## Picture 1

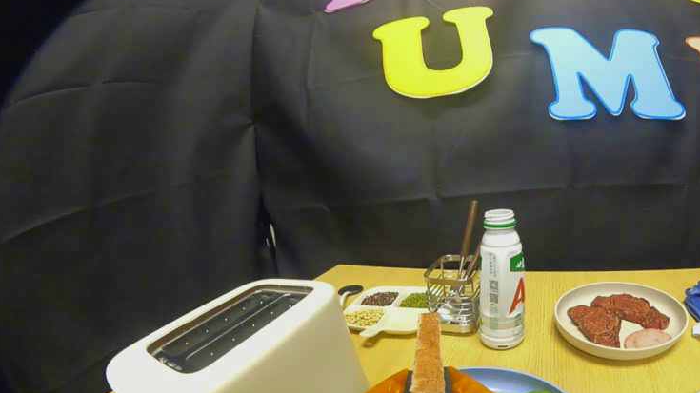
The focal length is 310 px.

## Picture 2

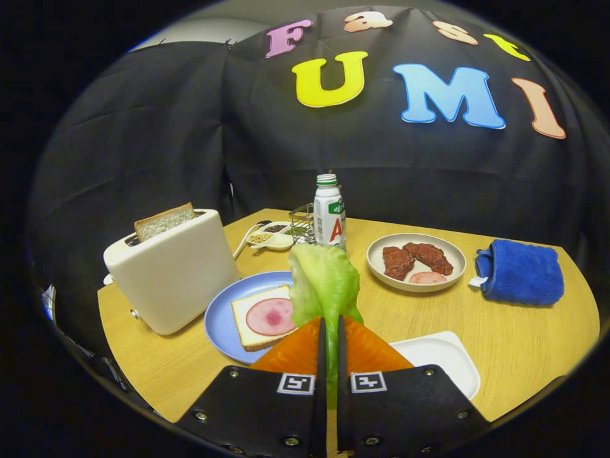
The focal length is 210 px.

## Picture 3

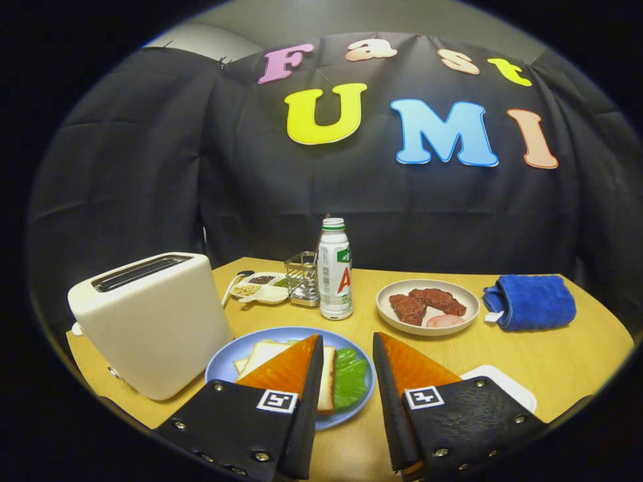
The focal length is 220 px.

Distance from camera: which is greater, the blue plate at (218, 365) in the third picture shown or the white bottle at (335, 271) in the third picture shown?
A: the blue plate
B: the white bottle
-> B
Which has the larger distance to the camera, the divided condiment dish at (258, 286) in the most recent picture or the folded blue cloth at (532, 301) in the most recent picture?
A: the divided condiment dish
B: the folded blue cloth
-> A
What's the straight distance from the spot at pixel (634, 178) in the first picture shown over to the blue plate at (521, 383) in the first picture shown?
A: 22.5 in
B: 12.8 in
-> A
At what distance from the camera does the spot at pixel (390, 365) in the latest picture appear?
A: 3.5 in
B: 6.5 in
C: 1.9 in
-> A
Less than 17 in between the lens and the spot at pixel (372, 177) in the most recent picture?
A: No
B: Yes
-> A
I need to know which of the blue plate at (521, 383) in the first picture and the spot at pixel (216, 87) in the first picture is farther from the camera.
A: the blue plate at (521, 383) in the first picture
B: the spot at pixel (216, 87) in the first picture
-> B
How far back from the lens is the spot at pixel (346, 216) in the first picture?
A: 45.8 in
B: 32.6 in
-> B
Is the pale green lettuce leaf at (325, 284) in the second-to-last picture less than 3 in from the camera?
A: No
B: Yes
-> A
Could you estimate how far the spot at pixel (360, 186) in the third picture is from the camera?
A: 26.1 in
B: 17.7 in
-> A
